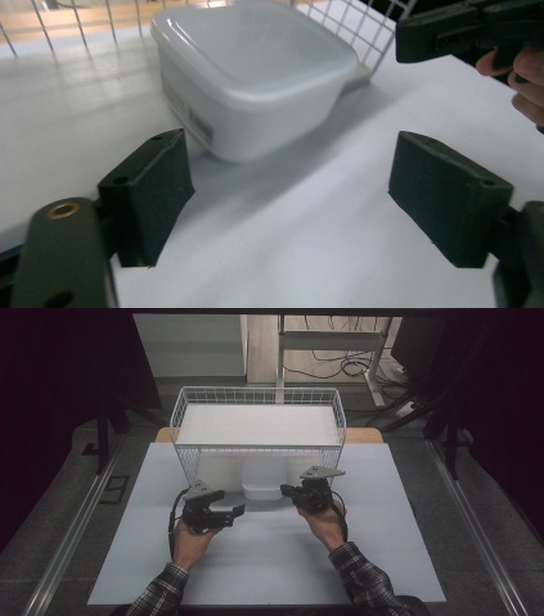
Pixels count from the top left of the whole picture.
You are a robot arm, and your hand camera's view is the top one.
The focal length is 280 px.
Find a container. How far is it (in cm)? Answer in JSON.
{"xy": [257, 77], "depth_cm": 16.3}
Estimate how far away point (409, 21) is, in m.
0.162
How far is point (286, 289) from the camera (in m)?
0.165
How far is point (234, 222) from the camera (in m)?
0.185
